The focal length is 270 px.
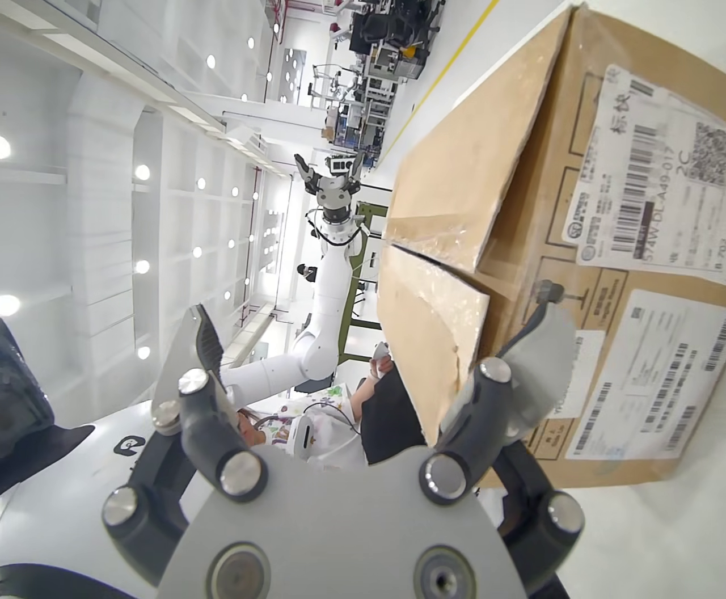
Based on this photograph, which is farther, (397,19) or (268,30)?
(268,30)

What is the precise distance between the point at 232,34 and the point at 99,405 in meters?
7.003

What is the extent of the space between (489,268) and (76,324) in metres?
5.407

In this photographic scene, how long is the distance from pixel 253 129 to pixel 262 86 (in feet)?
4.890

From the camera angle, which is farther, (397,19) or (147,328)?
(147,328)

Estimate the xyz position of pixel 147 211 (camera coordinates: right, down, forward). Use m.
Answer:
(-3.460, -1.292, 4.507)

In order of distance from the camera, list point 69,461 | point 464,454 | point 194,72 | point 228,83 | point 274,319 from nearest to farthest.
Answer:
1. point 464,454
2. point 69,461
3. point 194,72
4. point 228,83
5. point 274,319

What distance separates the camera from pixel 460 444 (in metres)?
0.064

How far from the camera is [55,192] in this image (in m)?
3.265

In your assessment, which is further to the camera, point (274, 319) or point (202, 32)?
point (274, 319)

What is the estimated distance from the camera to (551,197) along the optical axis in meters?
0.112

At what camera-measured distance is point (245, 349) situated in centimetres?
644.1

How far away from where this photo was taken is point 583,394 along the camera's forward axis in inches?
5.24

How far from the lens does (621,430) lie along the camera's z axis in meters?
0.140

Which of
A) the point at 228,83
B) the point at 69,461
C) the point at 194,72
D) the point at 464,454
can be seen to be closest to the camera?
the point at 464,454

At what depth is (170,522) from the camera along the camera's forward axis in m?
0.061

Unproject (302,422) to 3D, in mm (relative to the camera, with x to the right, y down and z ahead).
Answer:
(-164, 451, 894)

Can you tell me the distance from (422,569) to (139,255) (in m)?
5.801

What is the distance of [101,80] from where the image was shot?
11.205ft

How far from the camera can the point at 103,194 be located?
374.8cm

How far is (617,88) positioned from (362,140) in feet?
19.116

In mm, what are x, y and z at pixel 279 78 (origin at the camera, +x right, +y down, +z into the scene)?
(-1622, -4744, 5976)

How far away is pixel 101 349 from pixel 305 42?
7.135m
